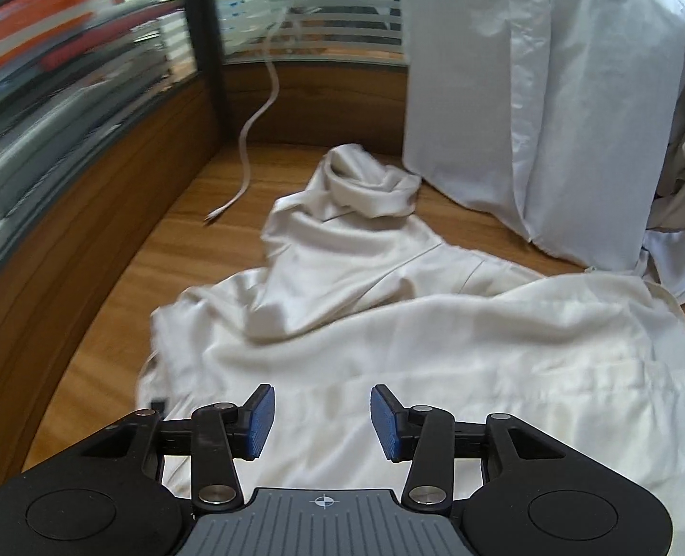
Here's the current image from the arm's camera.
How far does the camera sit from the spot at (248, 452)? 9 centimetres
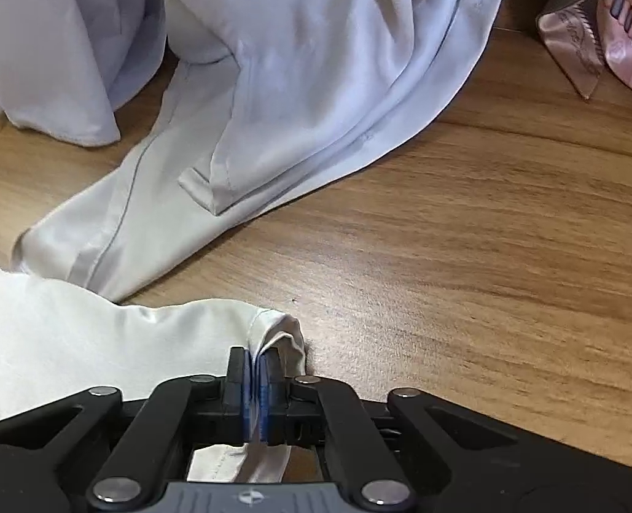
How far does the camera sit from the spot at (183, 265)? 21 centimetres
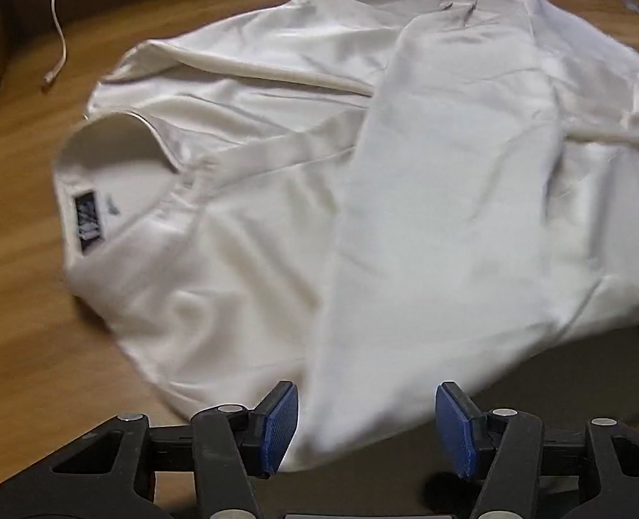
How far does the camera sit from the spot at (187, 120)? 34 centimetres
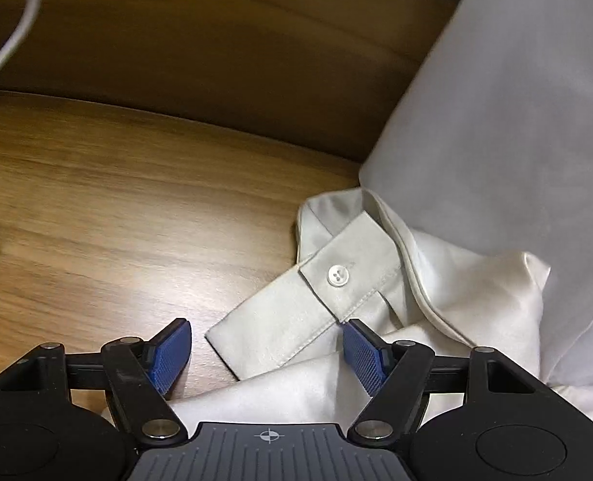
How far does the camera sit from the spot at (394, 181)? 19 centimetres
